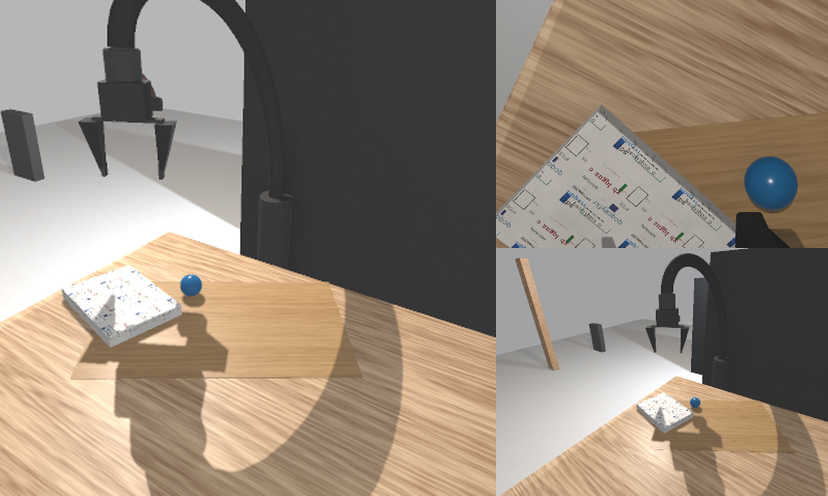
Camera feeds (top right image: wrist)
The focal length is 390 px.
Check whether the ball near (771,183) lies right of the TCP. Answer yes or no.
Yes.
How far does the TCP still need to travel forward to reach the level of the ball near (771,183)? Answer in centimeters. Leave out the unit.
15.5
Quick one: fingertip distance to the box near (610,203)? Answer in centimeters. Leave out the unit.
19.4
